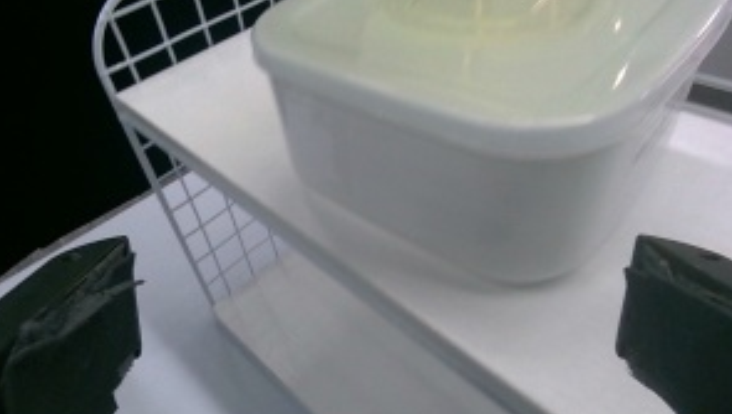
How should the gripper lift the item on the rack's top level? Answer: Grip opposite sides and keep it level.
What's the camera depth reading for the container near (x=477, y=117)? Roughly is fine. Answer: approximately 13 centimeters
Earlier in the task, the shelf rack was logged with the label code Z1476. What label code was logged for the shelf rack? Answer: Z1476
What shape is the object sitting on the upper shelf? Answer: It is a rectangular box shape with rounded corners.
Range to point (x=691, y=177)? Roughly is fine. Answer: approximately 20 centimeters
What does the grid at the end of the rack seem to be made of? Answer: It seems to be made of white-coated metal wire.
